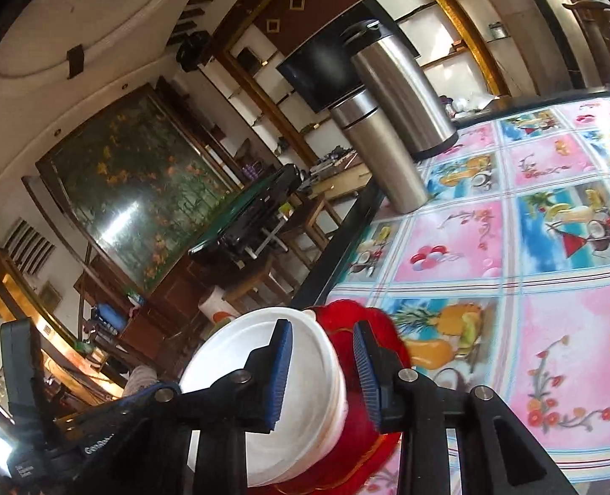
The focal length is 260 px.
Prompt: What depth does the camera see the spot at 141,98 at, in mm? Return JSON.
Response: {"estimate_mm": 2611}

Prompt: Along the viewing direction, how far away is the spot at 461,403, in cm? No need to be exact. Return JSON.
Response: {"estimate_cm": 6}

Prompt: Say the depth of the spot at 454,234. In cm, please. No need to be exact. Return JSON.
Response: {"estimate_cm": 27}

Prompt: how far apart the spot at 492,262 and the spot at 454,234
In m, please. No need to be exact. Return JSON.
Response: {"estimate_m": 0.07}

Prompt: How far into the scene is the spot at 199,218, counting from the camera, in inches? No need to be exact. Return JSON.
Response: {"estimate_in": 122}

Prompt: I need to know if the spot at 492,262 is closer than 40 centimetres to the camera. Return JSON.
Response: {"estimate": true}

